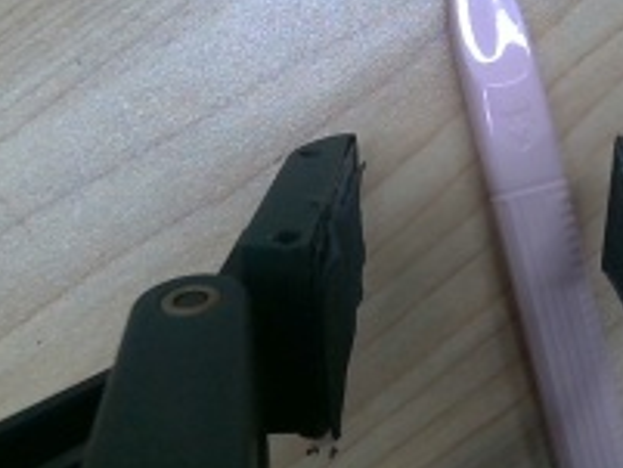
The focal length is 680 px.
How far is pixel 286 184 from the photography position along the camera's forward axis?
0.086 metres

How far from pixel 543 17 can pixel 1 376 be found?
109 millimetres

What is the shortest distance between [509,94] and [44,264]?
0.081 meters

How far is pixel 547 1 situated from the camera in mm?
105

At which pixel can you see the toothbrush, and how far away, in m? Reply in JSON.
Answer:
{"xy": [491, 32], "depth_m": 0.106}

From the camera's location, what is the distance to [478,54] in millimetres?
106

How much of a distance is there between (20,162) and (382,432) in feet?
0.246

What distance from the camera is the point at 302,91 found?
0.112m

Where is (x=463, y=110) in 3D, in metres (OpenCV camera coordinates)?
(0.026, -0.021, 0.110)

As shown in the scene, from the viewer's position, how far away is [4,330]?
0.123 metres

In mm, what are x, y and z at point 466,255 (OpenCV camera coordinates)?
(27, 4, 114)

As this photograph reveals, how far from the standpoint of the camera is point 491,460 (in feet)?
0.391

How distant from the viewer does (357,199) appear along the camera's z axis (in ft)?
0.316

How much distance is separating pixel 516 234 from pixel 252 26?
2.16 inches

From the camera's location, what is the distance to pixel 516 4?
0.343 feet
